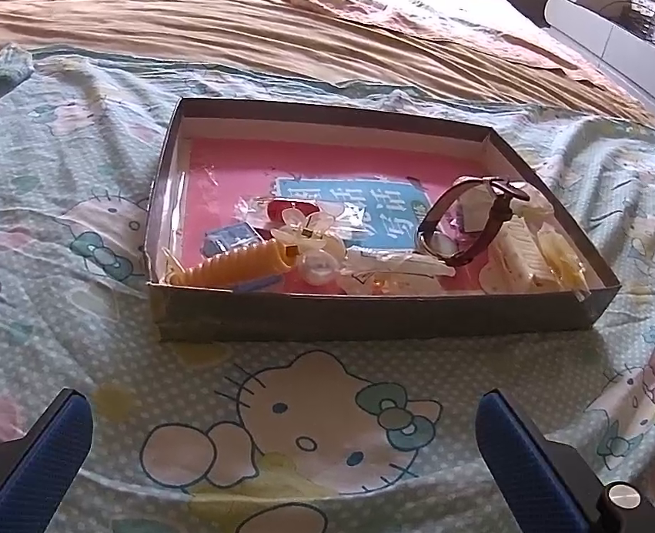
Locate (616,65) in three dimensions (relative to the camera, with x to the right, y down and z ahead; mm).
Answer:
(1263, -850, 1634)

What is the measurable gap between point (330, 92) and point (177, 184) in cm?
26.6

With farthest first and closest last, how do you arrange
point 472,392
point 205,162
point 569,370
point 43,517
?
point 205,162 > point 569,370 > point 472,392 > point 43,517

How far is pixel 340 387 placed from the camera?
23.4cm

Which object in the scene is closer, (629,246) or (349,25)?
(629,246)

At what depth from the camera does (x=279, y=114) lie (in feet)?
1.30

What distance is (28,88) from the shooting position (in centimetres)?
43.5

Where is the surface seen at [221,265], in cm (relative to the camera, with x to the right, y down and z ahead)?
(-5.2, -0.1, 22.7)

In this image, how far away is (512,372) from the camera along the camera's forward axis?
26.3 cm

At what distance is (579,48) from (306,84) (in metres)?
1.97

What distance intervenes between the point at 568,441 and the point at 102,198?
12.88 inches

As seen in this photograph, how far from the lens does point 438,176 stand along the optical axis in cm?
41.3

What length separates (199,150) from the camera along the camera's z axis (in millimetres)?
374

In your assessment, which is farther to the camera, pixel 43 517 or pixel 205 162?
pixel 205 162

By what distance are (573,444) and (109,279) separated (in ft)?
0.89

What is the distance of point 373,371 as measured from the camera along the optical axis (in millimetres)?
246

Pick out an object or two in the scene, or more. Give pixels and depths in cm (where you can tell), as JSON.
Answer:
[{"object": "shallow grey tray", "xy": [382, 315], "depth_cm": 24.3}, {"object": "white flower clip", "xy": [307, 232], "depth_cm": 27.4}, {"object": "dark-strapped watch", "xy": [471, 222]}]

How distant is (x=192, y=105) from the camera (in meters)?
0.37
